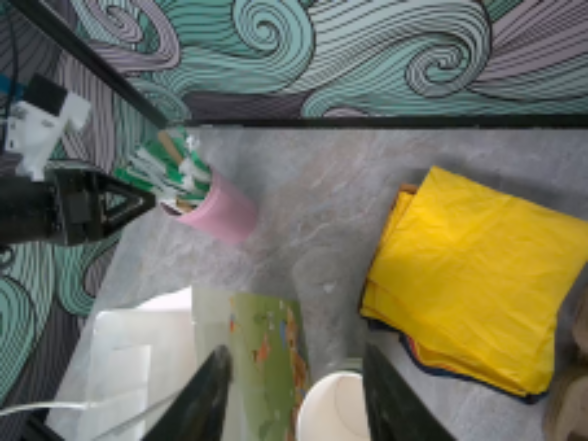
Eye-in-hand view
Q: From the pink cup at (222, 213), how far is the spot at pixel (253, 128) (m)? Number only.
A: 0.270
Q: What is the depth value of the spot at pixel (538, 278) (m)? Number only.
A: 0.312
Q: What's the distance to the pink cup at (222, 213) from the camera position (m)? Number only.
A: 0.432
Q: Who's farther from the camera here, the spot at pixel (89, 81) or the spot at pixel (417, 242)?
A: spot at pixel (89, 81)
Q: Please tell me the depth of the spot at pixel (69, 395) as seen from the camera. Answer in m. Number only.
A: 0.517
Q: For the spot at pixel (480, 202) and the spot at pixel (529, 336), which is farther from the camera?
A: spot at pixel (480, 202)
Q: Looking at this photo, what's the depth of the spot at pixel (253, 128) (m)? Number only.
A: 0.609
